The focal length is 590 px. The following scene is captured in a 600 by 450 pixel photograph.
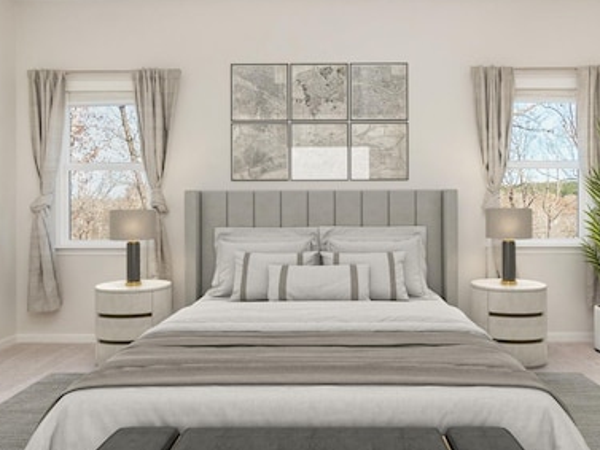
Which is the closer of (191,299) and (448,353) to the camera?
(448,353)

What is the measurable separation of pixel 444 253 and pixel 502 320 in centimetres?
71

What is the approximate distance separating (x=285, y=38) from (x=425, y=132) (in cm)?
139

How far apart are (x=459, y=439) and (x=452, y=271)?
2.68 meters

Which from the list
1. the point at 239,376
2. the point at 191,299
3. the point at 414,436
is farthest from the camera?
the point at 191,299

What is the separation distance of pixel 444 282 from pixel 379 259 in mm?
906

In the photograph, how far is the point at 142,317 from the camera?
4290mm

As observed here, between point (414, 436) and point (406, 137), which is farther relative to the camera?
point (406, 137)

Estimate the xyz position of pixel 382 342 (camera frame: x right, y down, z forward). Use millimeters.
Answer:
(397, 558, 2800)

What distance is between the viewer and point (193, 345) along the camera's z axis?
9.23ft

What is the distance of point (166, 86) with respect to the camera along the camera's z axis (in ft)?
15.7

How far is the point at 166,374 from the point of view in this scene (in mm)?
2422

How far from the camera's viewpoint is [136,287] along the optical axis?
14.3 feet

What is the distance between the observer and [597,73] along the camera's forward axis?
4619 mm

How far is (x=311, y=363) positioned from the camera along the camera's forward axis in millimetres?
2506

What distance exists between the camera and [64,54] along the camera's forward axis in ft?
16.2

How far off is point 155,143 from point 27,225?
1297 millimetres

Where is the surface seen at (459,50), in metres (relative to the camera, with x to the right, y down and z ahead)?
(1.31, -1.44, 4.72)

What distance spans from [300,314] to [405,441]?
1444 mm

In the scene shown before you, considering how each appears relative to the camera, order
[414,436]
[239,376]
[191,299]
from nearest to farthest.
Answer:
[414,436], [239,376], [191,299]

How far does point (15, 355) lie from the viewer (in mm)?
4701

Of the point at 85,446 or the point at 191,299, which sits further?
the point at 191,299

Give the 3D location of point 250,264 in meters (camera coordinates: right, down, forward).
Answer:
(-0.32, 0.26, 3.95)
